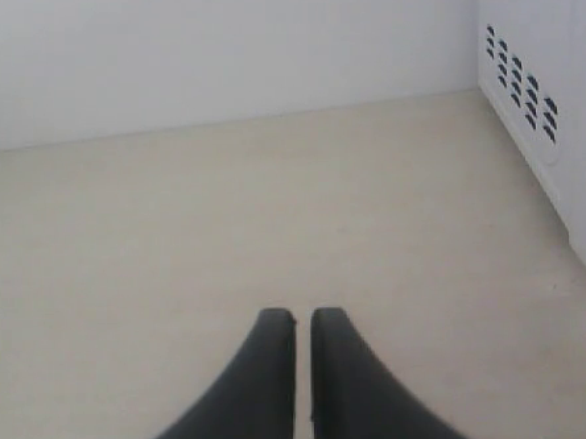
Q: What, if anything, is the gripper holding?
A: Nothing
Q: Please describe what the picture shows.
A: The picture shows two dark gripper fingers above a bare beige surface, with a plain white wall behind it and a white panel with dark ventilation holes on the right.
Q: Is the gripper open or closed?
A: The gripper appears to be nearly closed, with only a narrow gap between its fingers.
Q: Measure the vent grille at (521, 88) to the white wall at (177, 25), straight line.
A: roughly 0.311 m
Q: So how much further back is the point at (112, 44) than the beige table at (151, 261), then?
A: roughly 0.136 m
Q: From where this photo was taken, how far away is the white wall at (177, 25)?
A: roughly 0.597 m
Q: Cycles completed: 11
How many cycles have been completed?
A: A total of 11 cycles have been completed.
